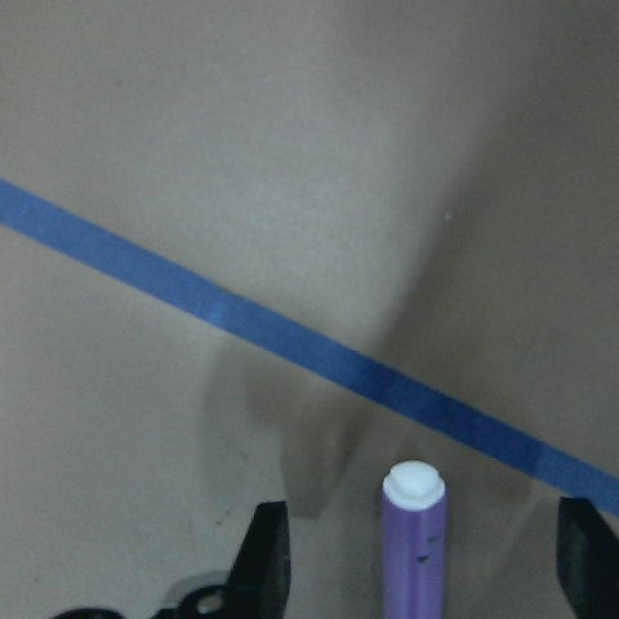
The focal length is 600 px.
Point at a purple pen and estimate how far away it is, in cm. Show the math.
Location: (413, 484)
Edge pixels: (383, 539), (444, 539)
Size in the image = 444 - 383 = 61 px
True size ~ 1.5 cm
Distance from the camera = focal length * true size / size in the image = 600 * 1.5 / 61 = 14.8 cm
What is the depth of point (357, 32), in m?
0.125
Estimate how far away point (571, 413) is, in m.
0.149
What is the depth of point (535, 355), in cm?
14.5
